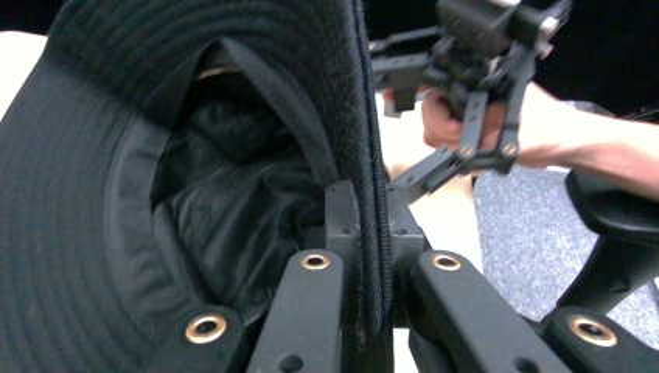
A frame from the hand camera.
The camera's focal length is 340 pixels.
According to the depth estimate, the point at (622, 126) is 0.263m from the camera.
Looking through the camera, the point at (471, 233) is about 0.293m away.
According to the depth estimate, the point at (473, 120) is 0.201m from the camera.
